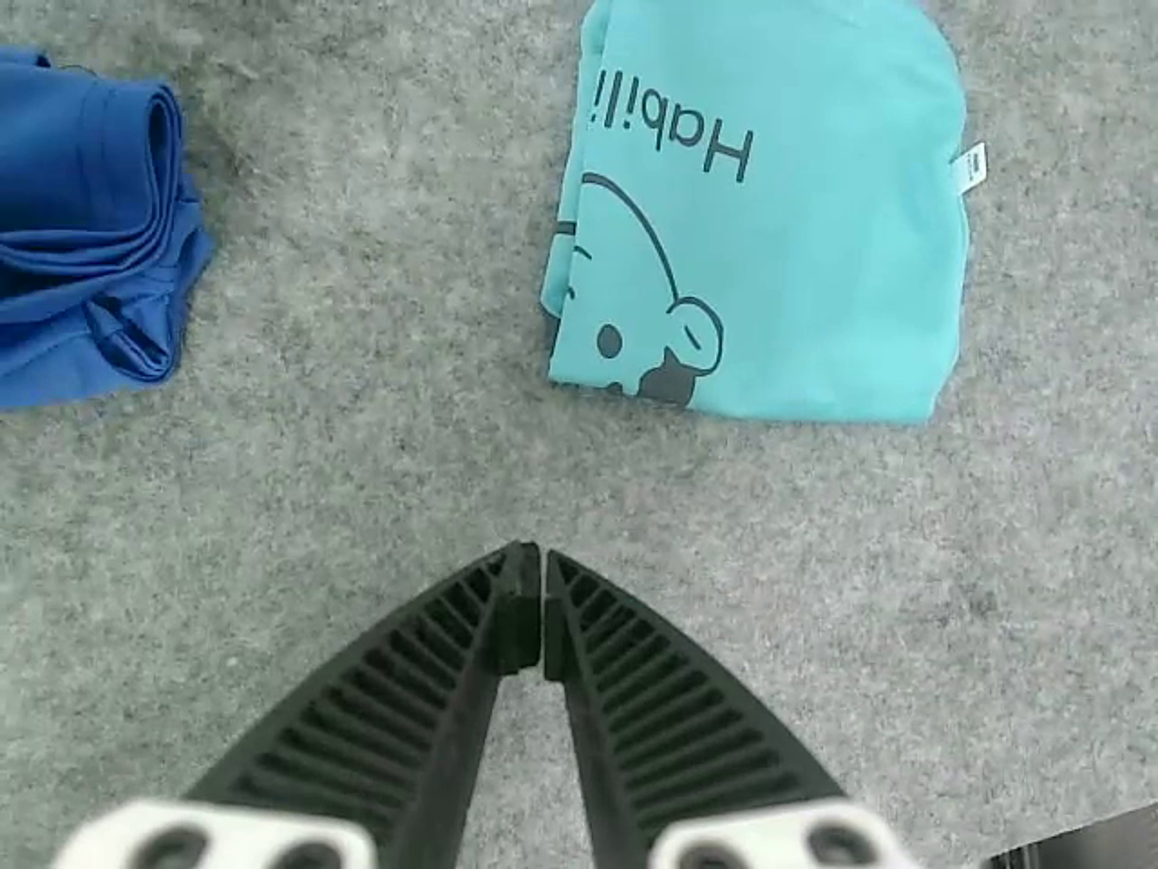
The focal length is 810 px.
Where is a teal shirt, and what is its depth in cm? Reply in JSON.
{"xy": [759, 218], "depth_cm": 29.5}
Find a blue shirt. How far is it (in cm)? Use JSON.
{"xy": [80, 218], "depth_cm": 22.8}
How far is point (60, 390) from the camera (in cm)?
23.9
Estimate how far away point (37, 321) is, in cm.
22.6
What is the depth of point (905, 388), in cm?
30.2
